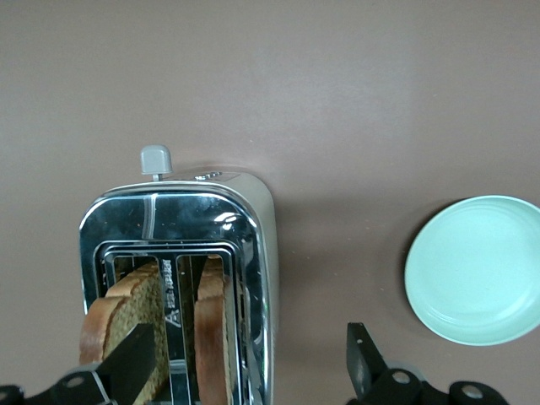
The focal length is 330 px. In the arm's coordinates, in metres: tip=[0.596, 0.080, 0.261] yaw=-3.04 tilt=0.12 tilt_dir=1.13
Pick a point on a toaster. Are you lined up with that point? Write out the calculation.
Toaster: at (175, 221)
Going straight down, the gripper lands at: (267, 259)
Offset right in the picture ~ -0.069 m
Offset up in the picture ~ 0.035 m
Picture right, in the arm's axes = (cos(yaw), sin(yaw)) = (cos(-3.04), sin(-3.04)) = (-0.995, -0.101)
Picture up, in the arm's axes = (-sin(yaw), cos(yaw)) = (0.101, -0.995)
Move = offset right * picture right + offset up * picture up = -0.069 * (-0.995, -0.101) + 0.035 * (0.101, -0.995) = (0.072, -0.028) m
Target = tip + move = (0.596, 0.080) + (0.072, -0.028) = (0.668, 0.052) m
Distance to move = sqrt(0.072**2 + (-0.028)**2) = 0.077 m
Lined up (within 0.02 m)? 0.077 >= 0.02, so no
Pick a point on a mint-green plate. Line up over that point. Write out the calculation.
Mint-green plate: at (473, 265)
Going straight down, the gripper lands at: (267, 259)
Offset right in the picture ~ 0.257 m
Offset up in the picture ~ -0.068 m
Picture right, in the arm's axes = (cos(yaw), sin(yaw)) = (cos(-3.04), sin(-3.04)) = (-0.995, -0.101)
Picture up, in the arm's axes = (-sin(yaw), cos(yaw)) = (0.101, -0.995)
Move = offset right * picture right + offset up * picture up = 0.257 * (-0.995, -0.101) + (-0.068) * (0.101, -0.995) = (-0.263, 0.042) m
Target = tip + move = (0.596, 0.080) + (-0.263, 0.042) = (0.333, 0.122) m
Distance to move = sqrt((-0.263)**2 + 0.042**2) = 0.266 m
Lined up before moving (within 0.02 m)? 0.266 >= 0.02, so no
